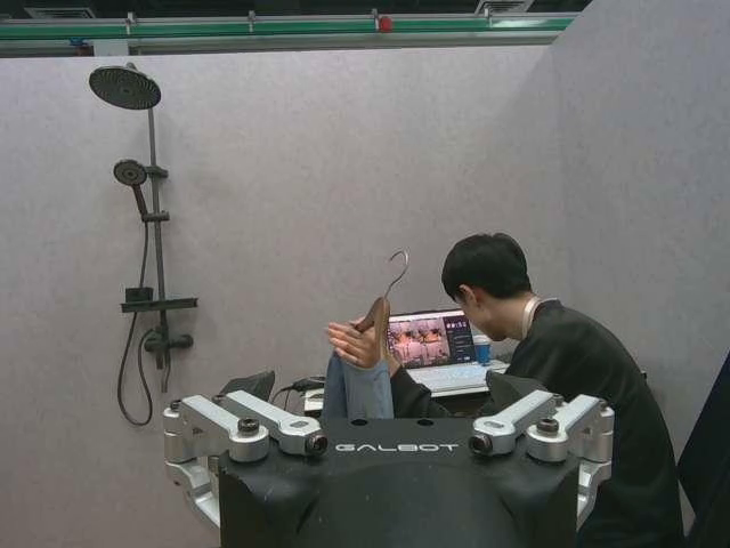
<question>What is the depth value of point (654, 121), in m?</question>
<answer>1.481</answer>
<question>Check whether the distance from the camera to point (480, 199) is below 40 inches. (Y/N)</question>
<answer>N.</answer>
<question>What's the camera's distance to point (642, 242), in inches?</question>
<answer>61.7</answer>
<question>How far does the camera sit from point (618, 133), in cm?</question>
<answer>165.0</answer>
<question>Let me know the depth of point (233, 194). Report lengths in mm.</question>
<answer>1890</answer>
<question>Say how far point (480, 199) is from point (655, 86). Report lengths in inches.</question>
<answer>29.3</answer>
